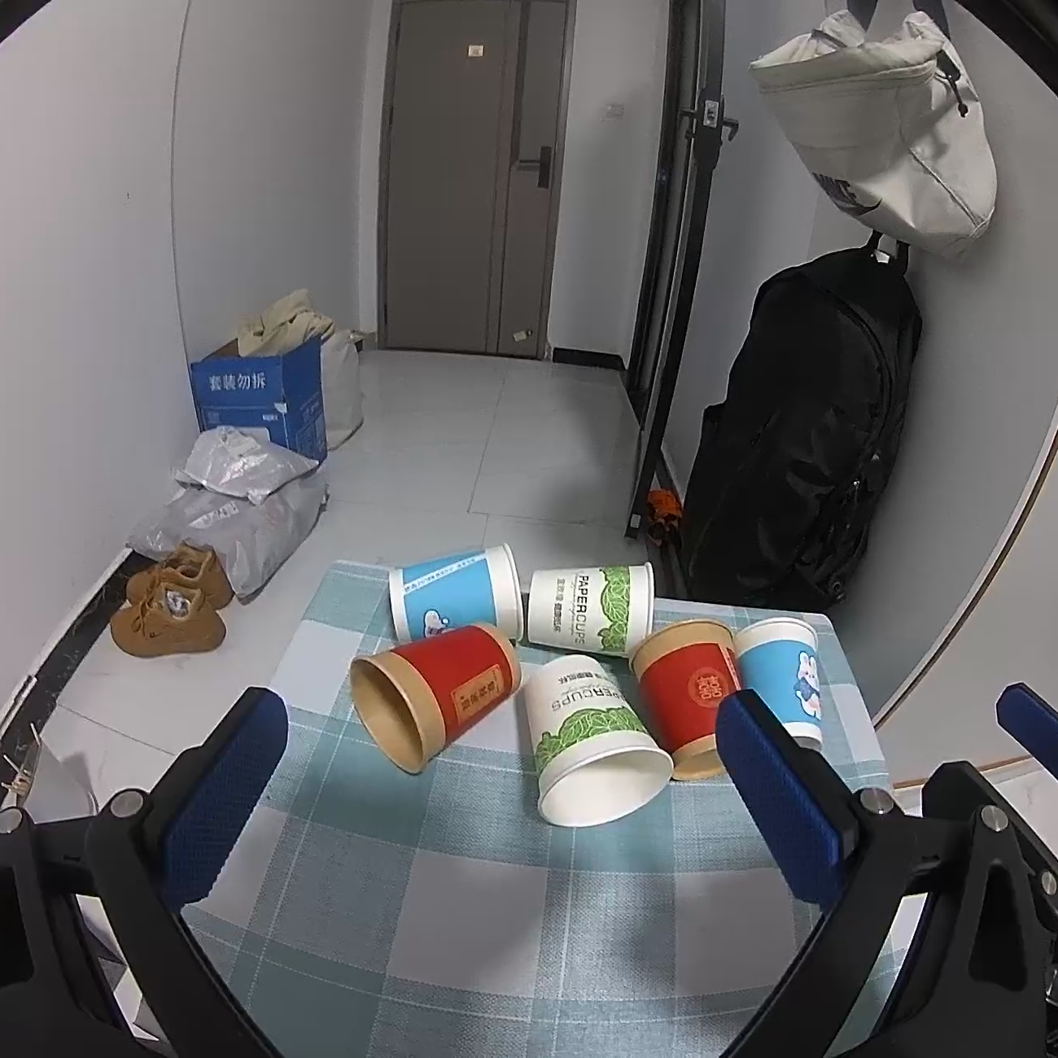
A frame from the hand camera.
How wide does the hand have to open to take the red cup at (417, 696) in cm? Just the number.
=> 5.8
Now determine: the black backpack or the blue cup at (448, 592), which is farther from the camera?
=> black backpack
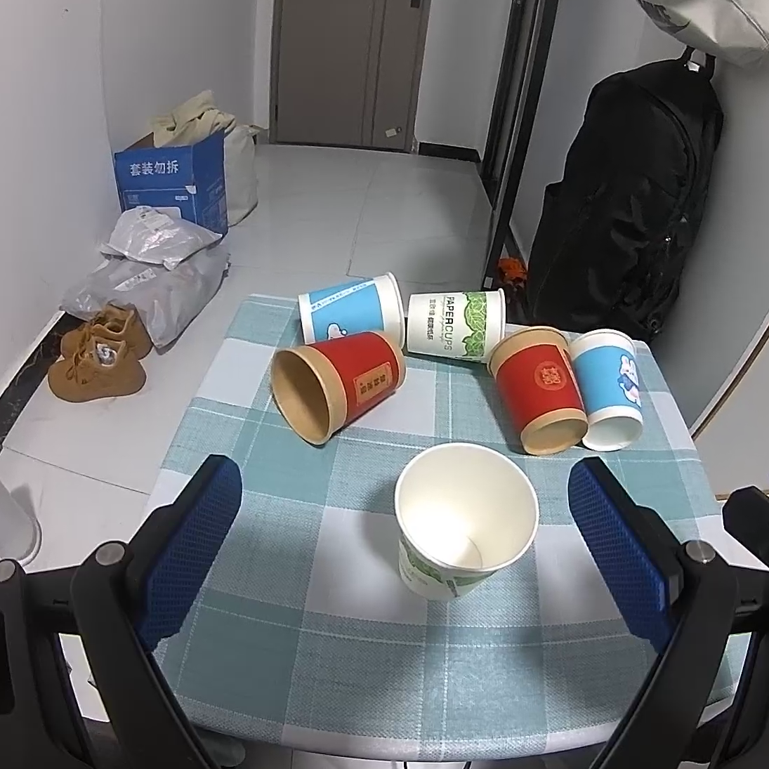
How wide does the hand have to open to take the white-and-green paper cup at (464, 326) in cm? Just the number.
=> 5.6
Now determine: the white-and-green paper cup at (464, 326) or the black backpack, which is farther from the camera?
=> black backpack
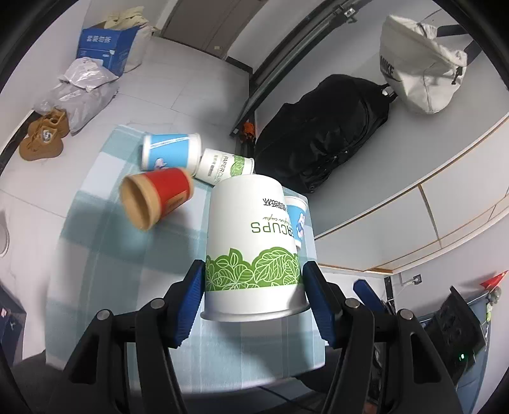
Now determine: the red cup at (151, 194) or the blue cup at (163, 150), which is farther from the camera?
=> blue cup
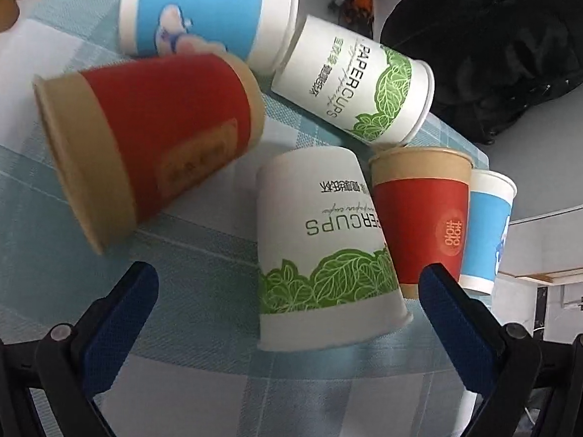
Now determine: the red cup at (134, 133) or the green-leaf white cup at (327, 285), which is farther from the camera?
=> green-leaf white cup
